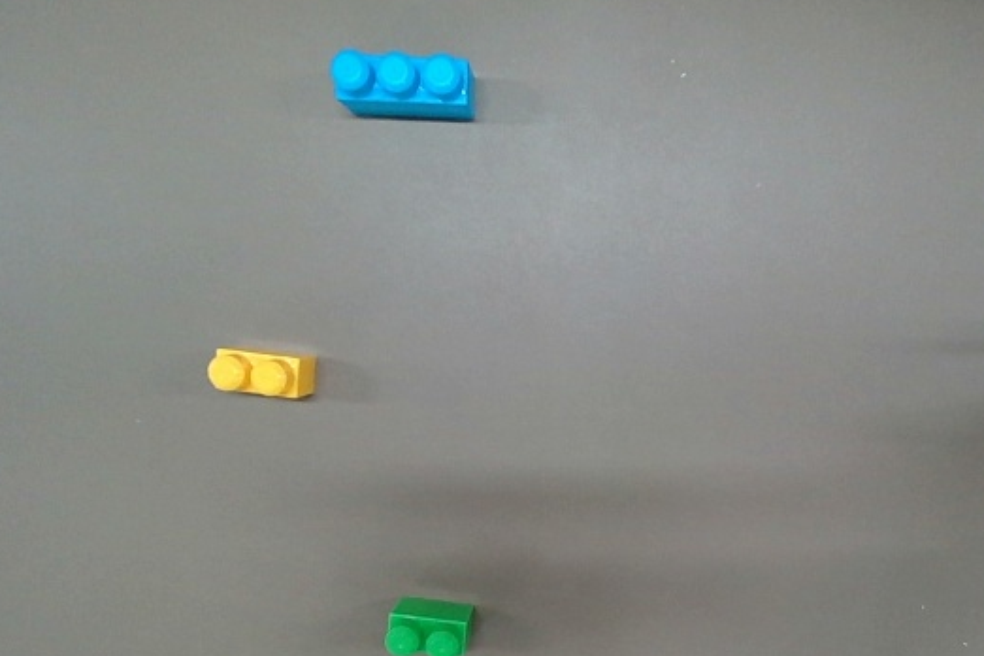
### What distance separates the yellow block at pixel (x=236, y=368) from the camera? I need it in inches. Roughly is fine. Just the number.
21

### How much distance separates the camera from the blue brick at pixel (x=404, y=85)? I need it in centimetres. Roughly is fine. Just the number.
51

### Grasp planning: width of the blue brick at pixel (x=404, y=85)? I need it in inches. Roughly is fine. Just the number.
2

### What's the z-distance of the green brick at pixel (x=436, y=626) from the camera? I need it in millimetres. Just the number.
588

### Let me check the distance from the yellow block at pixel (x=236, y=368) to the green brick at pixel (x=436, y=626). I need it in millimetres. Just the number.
251

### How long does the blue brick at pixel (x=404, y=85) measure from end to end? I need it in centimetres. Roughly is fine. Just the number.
10

